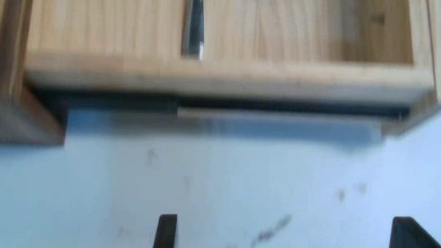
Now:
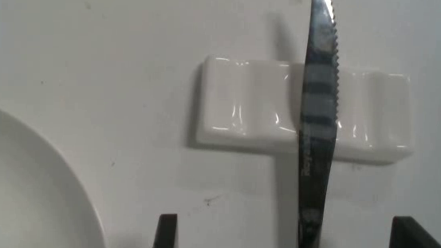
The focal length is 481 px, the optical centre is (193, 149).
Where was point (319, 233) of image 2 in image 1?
out of view
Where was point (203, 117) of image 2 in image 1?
out of view
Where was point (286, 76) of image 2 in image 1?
out of view
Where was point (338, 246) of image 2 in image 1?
out of view
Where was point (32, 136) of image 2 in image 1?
out of view
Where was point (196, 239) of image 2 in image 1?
out of view
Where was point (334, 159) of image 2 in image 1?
out of view
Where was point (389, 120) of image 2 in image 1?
out of view
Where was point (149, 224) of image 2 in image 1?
out of view
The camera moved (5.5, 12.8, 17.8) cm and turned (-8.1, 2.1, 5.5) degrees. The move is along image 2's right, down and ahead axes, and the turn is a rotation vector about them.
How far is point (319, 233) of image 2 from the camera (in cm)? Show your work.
In image 1: out of view, so can't triangulate
Estimated depth ≈ 22.2 cm
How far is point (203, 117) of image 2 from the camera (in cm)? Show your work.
In image 1: out of view, so can't triangulate
Estimated depth ≈ 21.9 cm
